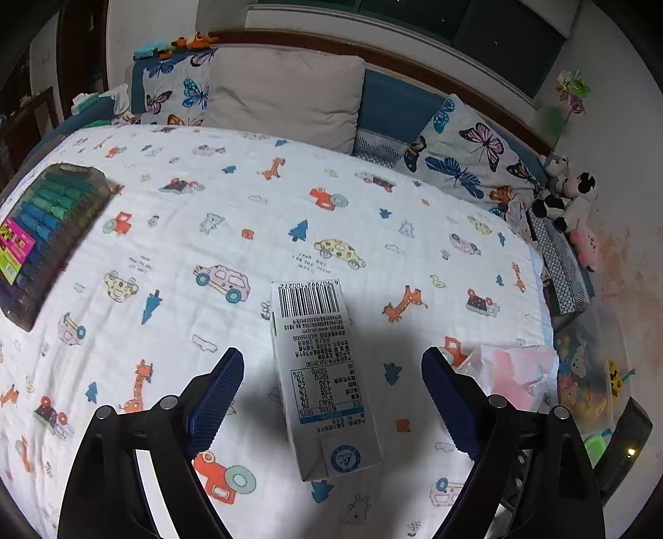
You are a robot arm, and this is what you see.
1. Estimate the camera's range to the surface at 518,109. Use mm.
In this image, the depth of the surface at 518,109 is roughly 1075 mm.
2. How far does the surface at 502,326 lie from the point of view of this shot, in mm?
The camera sees the surface at 502,326 at a depth of 246 mm.
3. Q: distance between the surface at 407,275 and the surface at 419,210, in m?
Measured point to point, the surface at 407,275 and the surface at 419,210 are 0.117 m apart.
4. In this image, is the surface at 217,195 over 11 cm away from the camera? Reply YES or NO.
YES
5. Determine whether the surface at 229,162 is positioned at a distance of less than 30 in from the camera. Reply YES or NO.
YES
